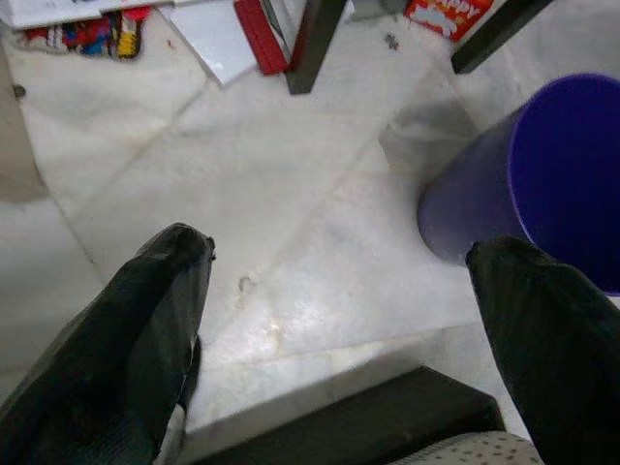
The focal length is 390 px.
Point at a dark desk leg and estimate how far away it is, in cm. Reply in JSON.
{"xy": [502, 23], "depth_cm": 62.4}
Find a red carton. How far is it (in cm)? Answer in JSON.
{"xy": [450, 18], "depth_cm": 68.6}
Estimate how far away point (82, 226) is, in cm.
58.0
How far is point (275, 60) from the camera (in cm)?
62.0
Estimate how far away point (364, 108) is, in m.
0.70
